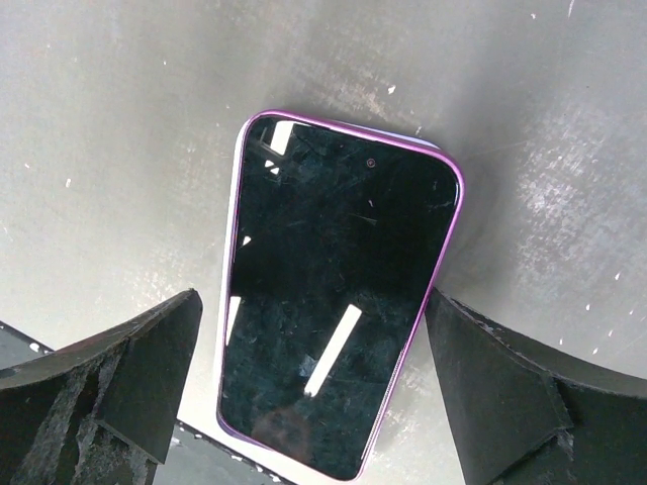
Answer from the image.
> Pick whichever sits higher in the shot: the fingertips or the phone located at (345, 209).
the phone located at (345, 209)
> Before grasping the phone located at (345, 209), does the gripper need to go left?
no
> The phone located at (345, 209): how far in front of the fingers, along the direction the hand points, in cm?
1.3
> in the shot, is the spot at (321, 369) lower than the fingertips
yes
